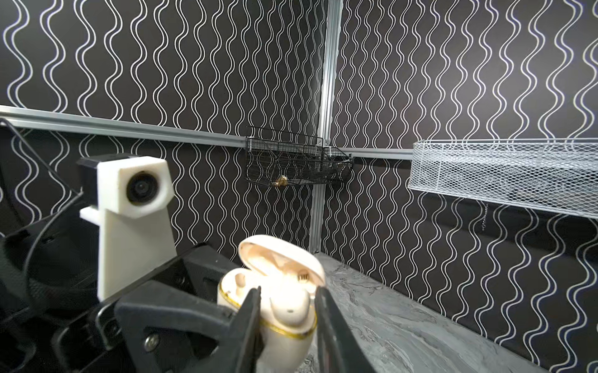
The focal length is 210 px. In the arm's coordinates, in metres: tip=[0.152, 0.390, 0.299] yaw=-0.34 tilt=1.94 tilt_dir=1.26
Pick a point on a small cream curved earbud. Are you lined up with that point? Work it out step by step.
Small cream curved earbud: pixel (289, 299)
Where the gripper would land if lowered straight down: (285, 300)
Error right in the image ≈ 0.001 m
Error up in the image ≈ -0.004 m
Image right, in the arm's axes = (cos(yaw), sin(yaw)) = (cos(-0.34), sin(-0.34)) = (0.943, -0.333)
Image up, in the arm's axes = (-sin(yaw), cos(yaw)) = (0.333, 0.943)
Move = error right × image right + error up × image up = 0.001 × (0.943, -0.333) + (-0.004) × (0.333, 0.943) = (0.000, -0.004) m
Target = tip + move = (0.152, 0.390) + (0.000, -0.004) = (0.152, 0.386) m
Distance to move = √(0.000² + (-0.004)²) = 0.004 m
Lined up (within 0.02 m)? 0.004 < 0.02, so yes
